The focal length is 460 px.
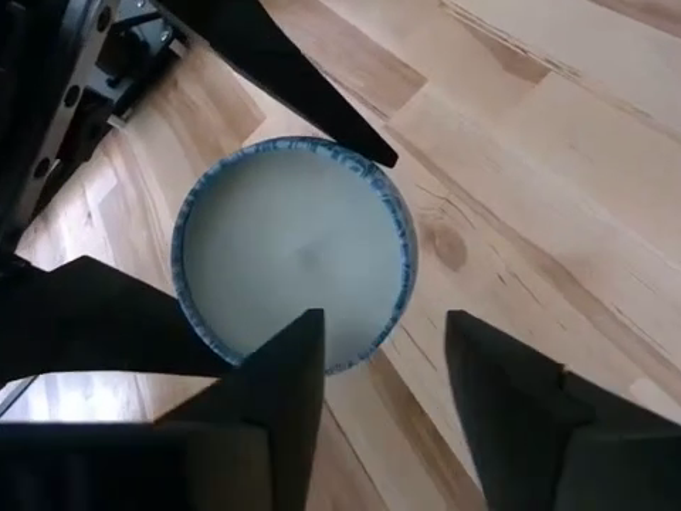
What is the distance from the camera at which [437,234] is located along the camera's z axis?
26.3 cm

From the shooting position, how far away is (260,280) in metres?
0.124

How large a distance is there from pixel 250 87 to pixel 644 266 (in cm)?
34.4

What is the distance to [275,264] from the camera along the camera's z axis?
12.3 cm

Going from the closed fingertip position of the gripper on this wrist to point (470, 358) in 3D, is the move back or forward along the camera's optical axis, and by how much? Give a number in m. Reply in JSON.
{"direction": "back", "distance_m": 0.021}

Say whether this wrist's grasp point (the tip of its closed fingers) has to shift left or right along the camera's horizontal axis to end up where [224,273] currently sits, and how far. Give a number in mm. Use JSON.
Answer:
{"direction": "left", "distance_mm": 44}

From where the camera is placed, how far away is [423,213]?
273mm

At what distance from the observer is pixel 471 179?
263mm

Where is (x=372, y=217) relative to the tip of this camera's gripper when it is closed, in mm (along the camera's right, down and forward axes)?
(-5, -29, 3)

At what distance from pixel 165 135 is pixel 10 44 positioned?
38.8 centimetres

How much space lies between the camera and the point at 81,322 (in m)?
0.117

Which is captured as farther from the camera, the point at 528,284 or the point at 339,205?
the point at 528,284

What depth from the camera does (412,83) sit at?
0.313m

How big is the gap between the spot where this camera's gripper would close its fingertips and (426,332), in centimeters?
14.3

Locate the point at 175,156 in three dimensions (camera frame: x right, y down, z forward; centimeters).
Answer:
(-15.9, -9.5, 44.6)

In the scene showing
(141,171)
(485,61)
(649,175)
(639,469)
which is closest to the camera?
(639,469)

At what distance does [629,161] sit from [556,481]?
0.209m

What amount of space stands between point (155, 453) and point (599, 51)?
0.957ft

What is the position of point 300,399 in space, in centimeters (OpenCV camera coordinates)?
(-0.6, 2.2, 7.1)

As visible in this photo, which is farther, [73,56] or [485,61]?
[485,61]

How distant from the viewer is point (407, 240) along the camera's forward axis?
0.111m

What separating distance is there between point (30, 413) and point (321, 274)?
44.4 centimetres

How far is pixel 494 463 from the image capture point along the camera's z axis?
8.0 cm

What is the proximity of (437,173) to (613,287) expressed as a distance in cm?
11.6

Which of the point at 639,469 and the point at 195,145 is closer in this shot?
the point at 639,469

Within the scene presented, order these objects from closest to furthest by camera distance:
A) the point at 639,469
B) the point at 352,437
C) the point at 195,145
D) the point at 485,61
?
the point at 639,469 < the point at 352,437 < the point at 485,61 < the point at 195,145

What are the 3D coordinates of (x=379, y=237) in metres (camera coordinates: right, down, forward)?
(0.010, -0.004, 0.112)
